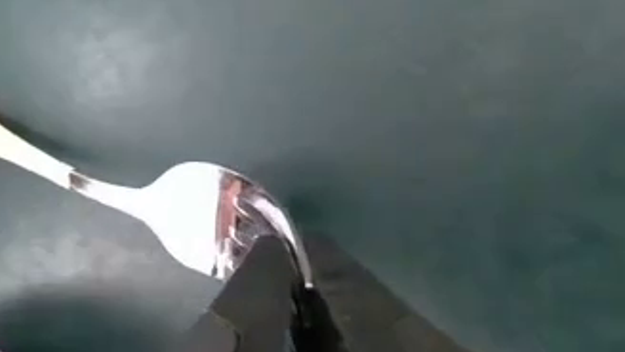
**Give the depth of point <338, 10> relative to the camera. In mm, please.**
143mm

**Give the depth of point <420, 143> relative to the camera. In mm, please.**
135mm

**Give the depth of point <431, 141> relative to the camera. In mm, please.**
134mm

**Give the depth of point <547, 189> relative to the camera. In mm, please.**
124mm

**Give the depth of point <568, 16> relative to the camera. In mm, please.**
122mm

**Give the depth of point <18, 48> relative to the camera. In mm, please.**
196mm

